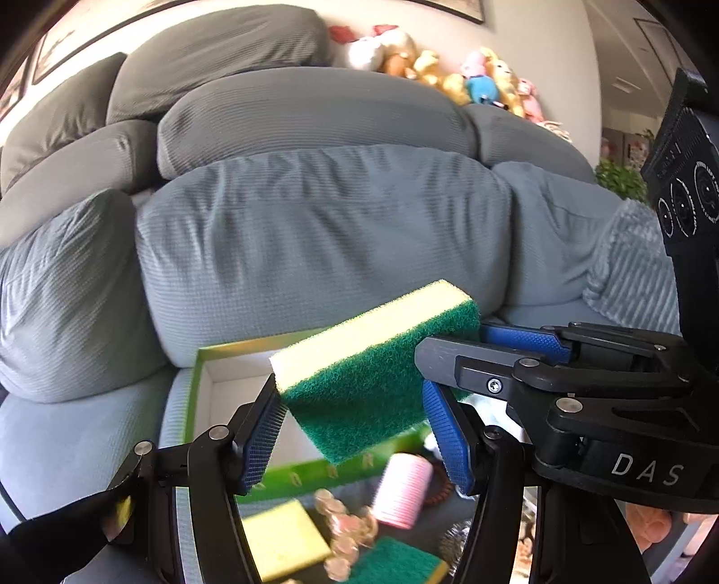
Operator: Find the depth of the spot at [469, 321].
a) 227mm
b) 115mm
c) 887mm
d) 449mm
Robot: b) 115mm
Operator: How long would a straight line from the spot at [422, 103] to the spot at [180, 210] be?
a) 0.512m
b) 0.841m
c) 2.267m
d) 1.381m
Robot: a) 0.512m
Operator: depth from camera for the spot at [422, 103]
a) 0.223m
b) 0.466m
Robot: b) 0.466m
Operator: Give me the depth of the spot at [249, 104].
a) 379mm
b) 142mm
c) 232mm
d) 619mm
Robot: a) 379mm
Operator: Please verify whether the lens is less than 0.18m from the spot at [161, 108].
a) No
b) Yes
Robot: a) No
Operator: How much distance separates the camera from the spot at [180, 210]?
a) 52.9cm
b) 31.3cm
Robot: b) 31.3cm
